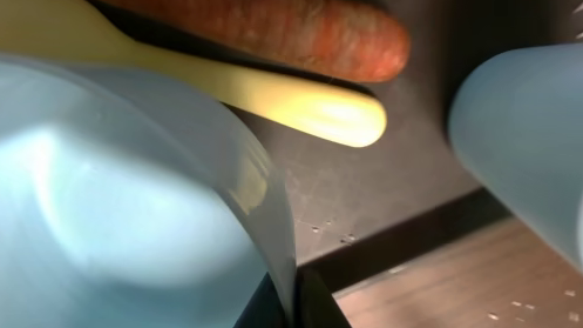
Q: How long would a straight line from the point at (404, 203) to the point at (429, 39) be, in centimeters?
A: about 7.4 centimeters
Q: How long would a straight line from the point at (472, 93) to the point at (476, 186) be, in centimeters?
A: about 5.2 centimeters
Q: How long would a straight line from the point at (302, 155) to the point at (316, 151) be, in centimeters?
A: about 0.6 centimeters
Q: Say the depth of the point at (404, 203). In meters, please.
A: about 0.179 meters
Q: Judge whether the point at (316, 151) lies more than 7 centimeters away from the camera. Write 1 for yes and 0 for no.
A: 1
